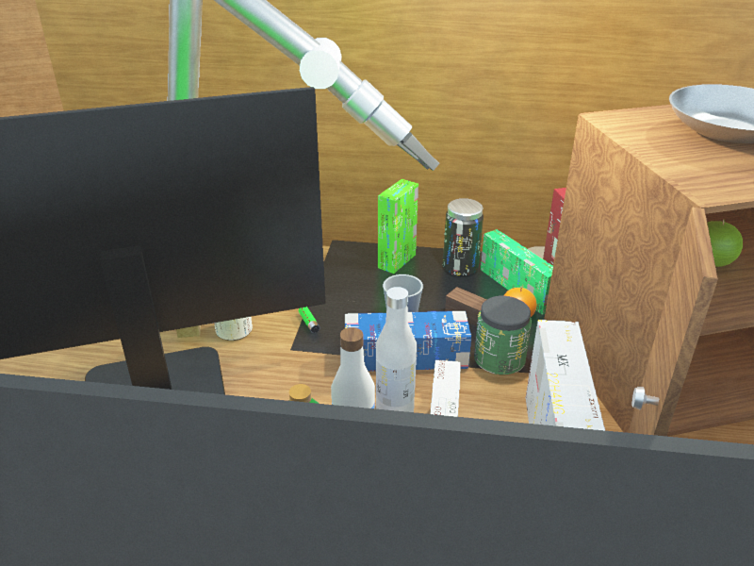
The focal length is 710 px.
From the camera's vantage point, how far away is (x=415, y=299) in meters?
1.258

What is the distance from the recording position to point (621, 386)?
42.60 inches

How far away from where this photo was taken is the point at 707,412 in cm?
111.7

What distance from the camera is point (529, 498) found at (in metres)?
0.753

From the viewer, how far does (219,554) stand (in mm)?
885

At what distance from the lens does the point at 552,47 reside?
1496mm

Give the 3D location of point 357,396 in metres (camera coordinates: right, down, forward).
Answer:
(-0.026, 0.152, 0.951)

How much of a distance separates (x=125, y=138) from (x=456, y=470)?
1.937 feet

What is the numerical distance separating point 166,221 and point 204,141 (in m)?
0.131

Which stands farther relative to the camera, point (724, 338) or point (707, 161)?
point (724, 338)

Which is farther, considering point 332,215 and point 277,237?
point 332,215

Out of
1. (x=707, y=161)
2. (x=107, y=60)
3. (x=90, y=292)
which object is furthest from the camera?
(x=107, y=60)

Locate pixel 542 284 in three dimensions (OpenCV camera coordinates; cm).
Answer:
(30.6, 0.3, 131.4)

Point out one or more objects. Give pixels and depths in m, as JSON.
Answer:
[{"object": "box", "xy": [397, 225], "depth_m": 1.402}]

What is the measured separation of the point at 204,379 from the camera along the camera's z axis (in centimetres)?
117.9

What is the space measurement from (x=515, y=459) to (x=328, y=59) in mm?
708

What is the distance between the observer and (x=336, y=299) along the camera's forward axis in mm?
1383

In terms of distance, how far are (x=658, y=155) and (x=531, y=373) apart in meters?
0.373
